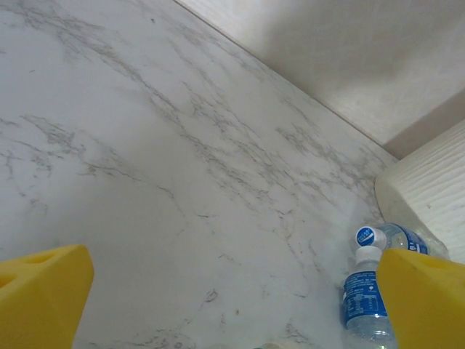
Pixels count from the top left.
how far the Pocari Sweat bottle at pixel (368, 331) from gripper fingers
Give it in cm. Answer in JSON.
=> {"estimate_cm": 25.8}
